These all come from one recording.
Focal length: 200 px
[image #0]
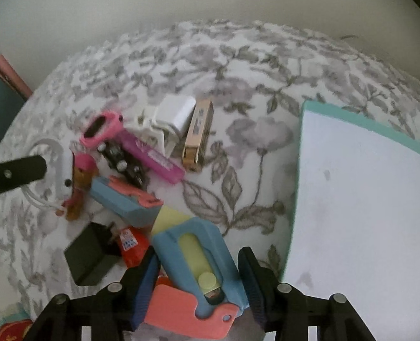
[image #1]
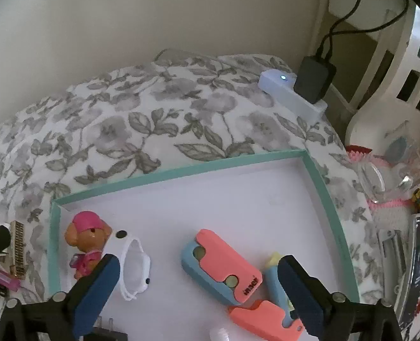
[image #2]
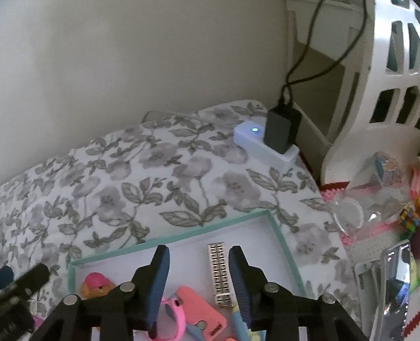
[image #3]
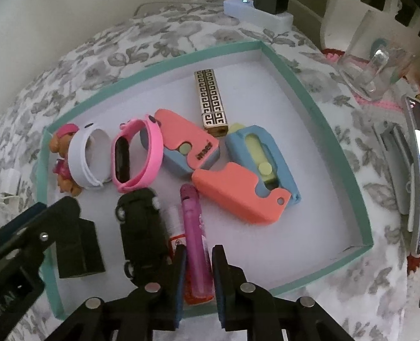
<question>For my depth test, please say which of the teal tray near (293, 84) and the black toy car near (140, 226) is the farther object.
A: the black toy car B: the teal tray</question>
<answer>B: the teal tray</answer>
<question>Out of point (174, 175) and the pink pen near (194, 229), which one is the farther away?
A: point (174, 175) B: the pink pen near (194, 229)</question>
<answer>A: point (174, 175)</answer>
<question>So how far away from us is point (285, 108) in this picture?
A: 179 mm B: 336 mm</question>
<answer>A: 179 mm</answer>
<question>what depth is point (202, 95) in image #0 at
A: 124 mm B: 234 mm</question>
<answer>B: 234 mm</answer>
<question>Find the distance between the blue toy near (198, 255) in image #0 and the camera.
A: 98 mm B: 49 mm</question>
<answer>A: 98 mm</answer>
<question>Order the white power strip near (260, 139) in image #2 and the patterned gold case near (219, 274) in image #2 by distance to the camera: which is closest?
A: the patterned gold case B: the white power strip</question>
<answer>A: the patterned gold case</answer>
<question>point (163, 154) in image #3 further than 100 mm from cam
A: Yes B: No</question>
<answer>A: Yes</answer>
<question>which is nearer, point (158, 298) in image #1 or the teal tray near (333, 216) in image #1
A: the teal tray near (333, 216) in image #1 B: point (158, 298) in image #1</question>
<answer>B: point (158, 298) in image #1</answer>
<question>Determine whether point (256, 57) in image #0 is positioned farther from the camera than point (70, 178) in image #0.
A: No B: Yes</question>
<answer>B: Yes</answer>
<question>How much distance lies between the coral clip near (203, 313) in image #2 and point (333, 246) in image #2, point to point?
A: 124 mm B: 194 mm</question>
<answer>B: 194 mm</answer>
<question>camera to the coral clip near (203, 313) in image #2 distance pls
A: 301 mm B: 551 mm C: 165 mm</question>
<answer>C: 165 mm</answer>
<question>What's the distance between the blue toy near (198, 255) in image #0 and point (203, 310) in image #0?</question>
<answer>30 mm</answer>
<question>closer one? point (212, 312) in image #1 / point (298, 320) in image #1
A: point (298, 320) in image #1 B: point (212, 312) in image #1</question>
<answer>A: point (298, 320) in image #1</answer>
